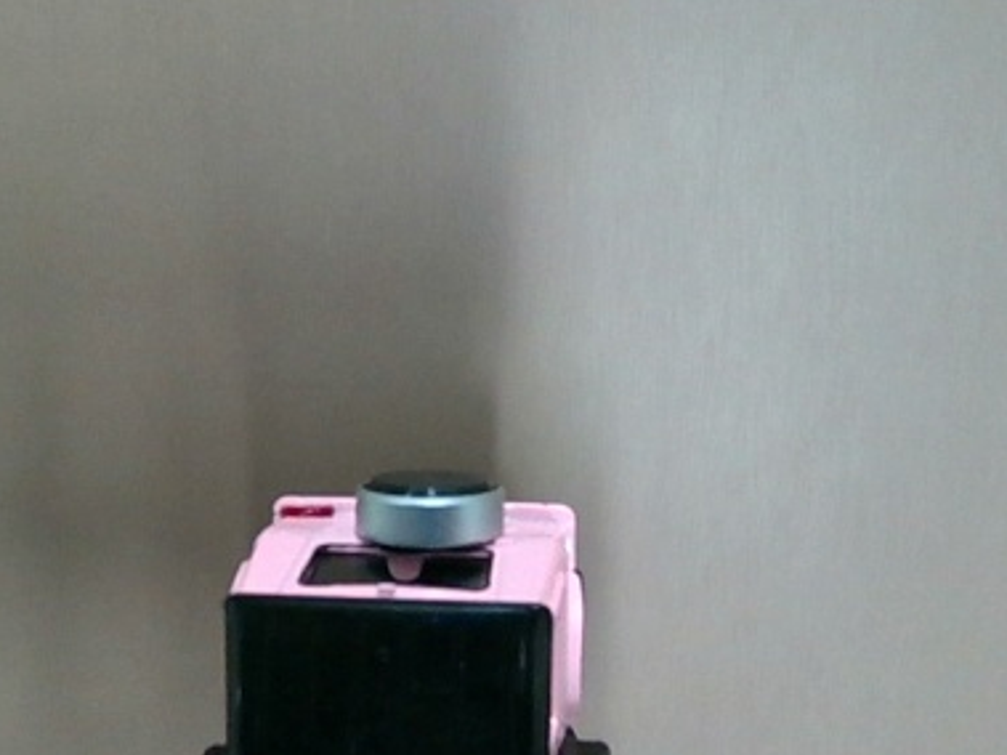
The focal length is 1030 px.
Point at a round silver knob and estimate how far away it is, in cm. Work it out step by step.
Position in the image: (410, 509)
Endpoints: (357, 510), (503, 510)
Apparent span = 503 − 357 = 146 px
True span ≈ 2.1 cm
Distance = focal length × true span / apparent span = 1030 × 2.1 / 146 = 14.8 cm
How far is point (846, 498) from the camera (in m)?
0.213
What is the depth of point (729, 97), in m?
0.205
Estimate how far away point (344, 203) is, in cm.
21.1
